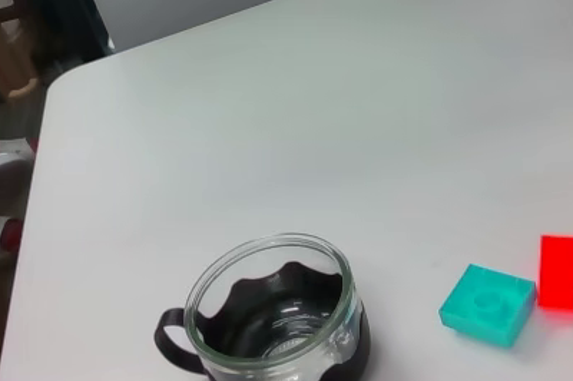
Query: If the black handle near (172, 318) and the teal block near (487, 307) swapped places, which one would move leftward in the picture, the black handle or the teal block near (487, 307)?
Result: the teal block
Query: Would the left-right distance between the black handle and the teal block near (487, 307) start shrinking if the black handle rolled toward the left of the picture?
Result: no
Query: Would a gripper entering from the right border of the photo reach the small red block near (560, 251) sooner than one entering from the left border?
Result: yes
